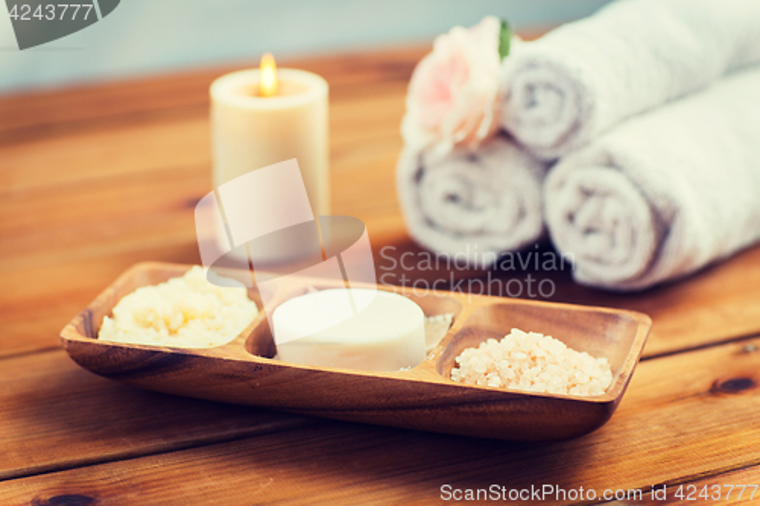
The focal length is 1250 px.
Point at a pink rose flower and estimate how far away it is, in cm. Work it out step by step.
Location: (455, 90)
Endpoints: (430, 152), (488, 17)
Span in pixels = √((488 − 430)² + (152 − 17)²) = 147 px
True span ≈ 8.2 cm
Depth = focal length × true span ÷ span in pixels = 1250 × 8.2 ÷ 147 = 69.7 cm
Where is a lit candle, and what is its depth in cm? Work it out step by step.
Location: (272, 126)
Endpoints: (225, 75), (329, 213)
Span in pixels = √((329 − 225)² + (213 − 75)²) = 173 px
True span ≈ 9.9 cm
Depth = focal length × true span ÷ span in pixels = 1250 × 9.9 ÷ 173 = 71.5 cm
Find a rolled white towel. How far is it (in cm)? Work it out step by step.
Location: (473, 199)
Endpoints: (399, 196), (540, 202)
Span in pixels = √((540 − 399)² + (202 − 196)²) = 141 px
True span ≈ 8.1 cm
Depth = focal length × true span ÷ span in pixels = 1250 × 8.1 ÷ 141 = 71.8 cm
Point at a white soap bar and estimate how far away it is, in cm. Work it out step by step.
Location: (350, 330)
Endpoints: (274, 327), (424, 333)
Span in pixels = √((424 − 274)² + (333 − 327)²) = 150 px
True span ≈ 6.8 cm
Depth = focal length × true span ÷ span in pixels = 1250 × 6.8 ÷ 150 = 56.7 cm
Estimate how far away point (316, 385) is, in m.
0.538
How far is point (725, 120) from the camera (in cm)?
70.4
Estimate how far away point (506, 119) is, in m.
0.695
